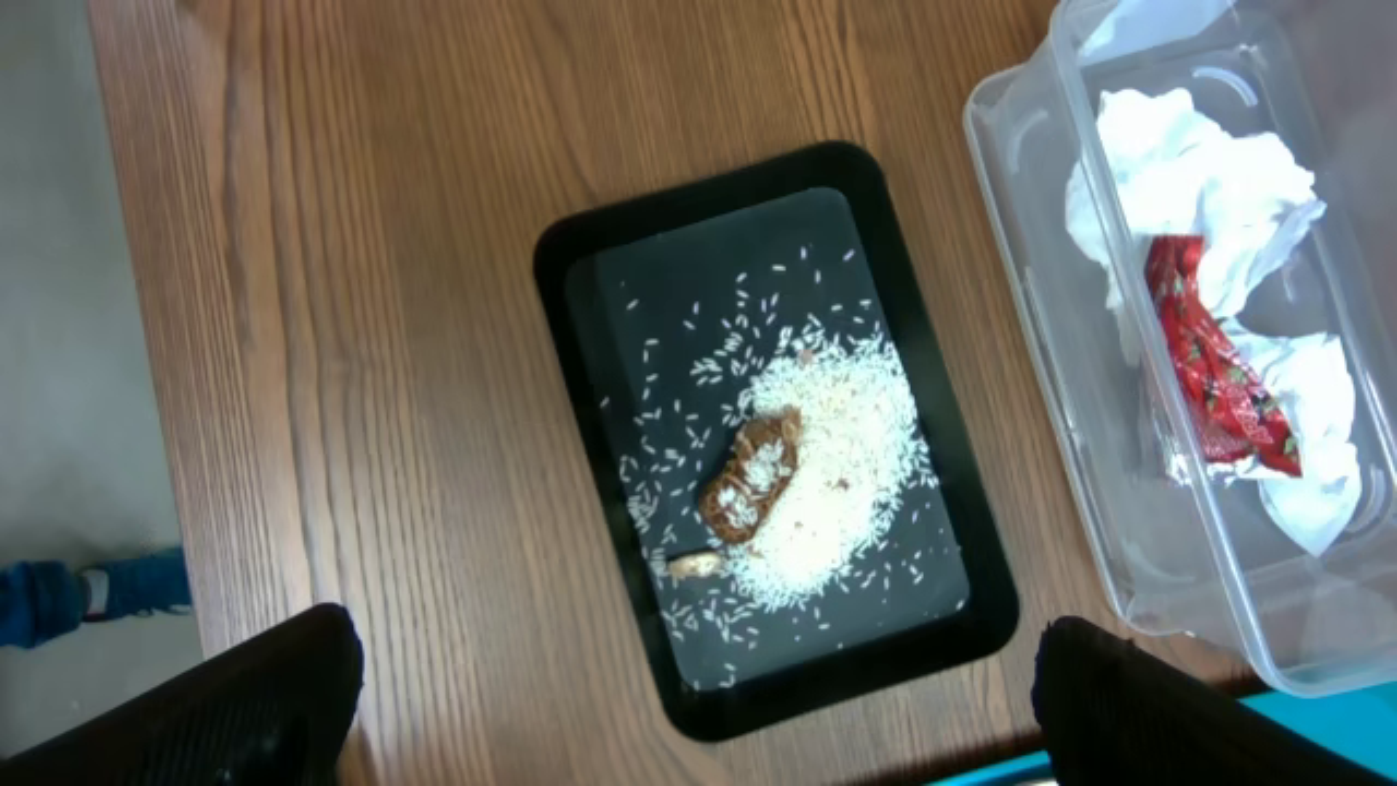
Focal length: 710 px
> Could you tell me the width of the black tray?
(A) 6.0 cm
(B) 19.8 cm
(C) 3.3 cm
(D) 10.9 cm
(B)
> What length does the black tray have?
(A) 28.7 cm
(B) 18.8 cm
(A)
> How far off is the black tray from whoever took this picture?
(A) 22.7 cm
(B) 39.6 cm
(B)
